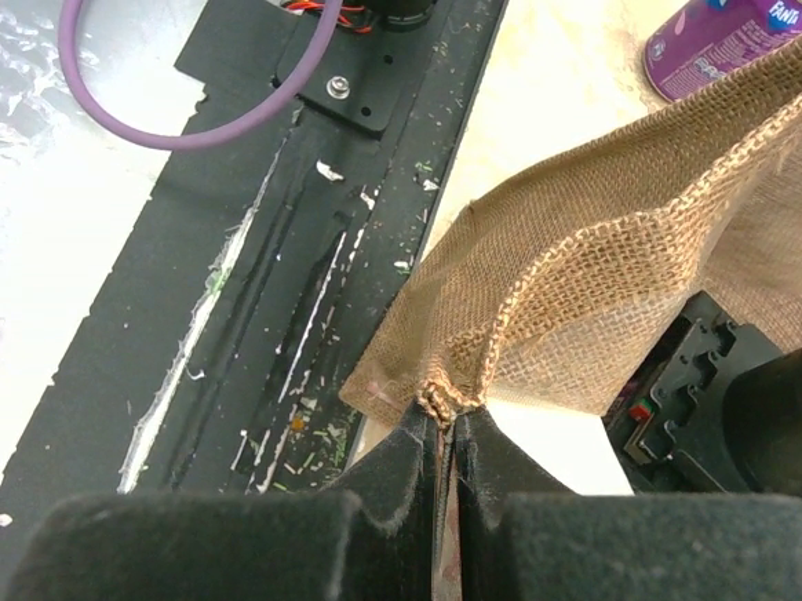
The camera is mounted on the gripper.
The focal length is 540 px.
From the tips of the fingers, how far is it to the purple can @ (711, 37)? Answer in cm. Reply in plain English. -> Straight-line range from the fingertips to the purple can @ (711, 37): 35.8 cm.
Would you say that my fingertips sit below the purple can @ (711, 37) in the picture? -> Yes.
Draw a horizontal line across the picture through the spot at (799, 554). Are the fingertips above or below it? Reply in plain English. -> In the picture, the fingertips are above the spot at (799, 554).
